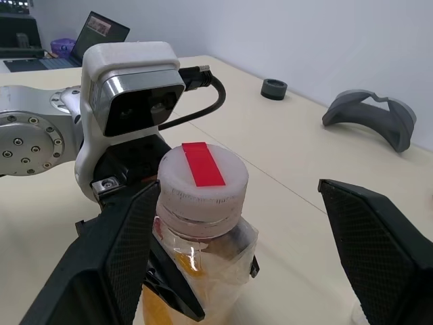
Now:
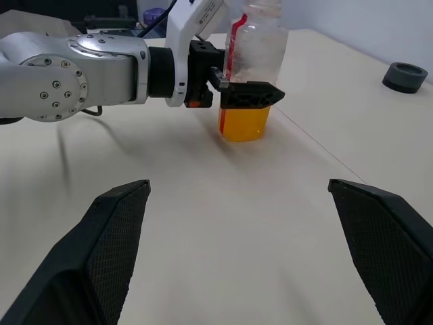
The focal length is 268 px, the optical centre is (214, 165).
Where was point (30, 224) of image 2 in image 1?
out of view
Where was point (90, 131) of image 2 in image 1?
hidden
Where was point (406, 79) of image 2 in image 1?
[274, 90]
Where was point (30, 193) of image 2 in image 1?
out of view
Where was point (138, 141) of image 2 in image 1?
hidden
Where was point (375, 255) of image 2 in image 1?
on the gripper
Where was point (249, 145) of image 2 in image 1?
hidden
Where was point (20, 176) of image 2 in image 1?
out of view
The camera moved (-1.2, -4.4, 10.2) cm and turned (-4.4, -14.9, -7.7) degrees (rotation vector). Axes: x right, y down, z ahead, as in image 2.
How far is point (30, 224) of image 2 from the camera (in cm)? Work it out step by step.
Same point in image 1: out of view, so can't triangulate
Estimated depth: about 23.3 cm
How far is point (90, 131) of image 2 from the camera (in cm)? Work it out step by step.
Same point in image 1: hidden, so can't triangulate
Estimated depth: about 33.5 cm
